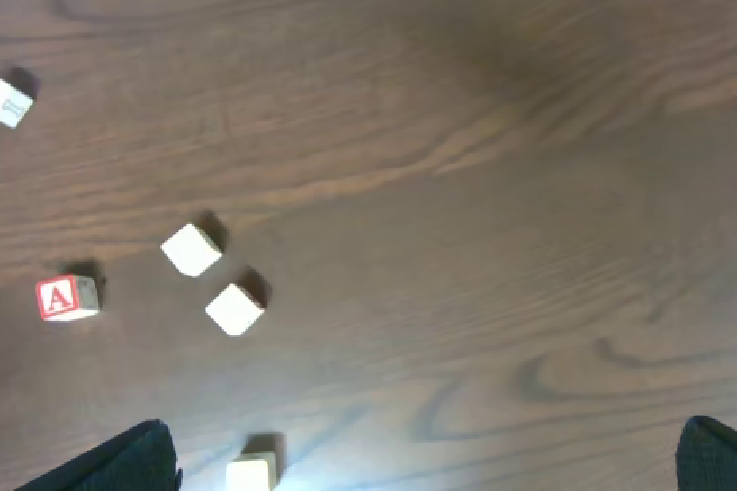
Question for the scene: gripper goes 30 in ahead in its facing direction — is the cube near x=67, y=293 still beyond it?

Nope.

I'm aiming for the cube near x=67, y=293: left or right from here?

Looks like left.

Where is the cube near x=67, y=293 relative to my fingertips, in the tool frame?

It's 11.1 in to the left, 4.6 in down and 11.4 in forward in the gripper's frame.

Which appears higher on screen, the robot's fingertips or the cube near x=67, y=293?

In the image, the cube near x=67, y=293 appears higher than the robot's fingertips.

